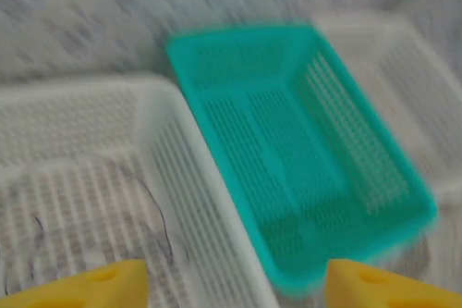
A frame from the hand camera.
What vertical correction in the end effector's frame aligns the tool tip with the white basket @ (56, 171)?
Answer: 14.4 centimeters down
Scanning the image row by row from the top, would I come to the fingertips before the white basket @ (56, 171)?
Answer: No
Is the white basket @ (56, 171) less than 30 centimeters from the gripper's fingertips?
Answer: No
